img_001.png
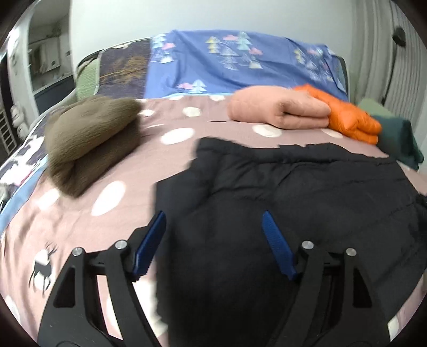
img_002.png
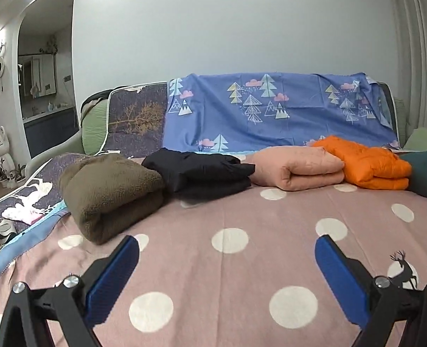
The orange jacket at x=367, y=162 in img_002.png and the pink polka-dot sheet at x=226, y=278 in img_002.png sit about 46cm from each other.
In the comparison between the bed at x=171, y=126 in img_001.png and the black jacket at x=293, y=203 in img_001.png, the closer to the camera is the black jacket.
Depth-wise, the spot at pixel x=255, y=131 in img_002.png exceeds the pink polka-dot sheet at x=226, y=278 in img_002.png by 86cm.
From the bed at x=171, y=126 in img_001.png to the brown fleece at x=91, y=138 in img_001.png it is 21cm.
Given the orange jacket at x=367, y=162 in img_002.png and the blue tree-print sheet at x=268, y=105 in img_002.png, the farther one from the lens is the blue tree-print sheet.
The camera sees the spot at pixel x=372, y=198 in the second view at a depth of 44cm.
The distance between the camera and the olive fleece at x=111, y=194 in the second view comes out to 47cm.
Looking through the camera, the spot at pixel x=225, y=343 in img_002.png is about 21cm away.
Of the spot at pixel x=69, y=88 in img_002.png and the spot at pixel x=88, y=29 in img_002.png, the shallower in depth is the spot at pixel x=88, y=29 in img_002.png.
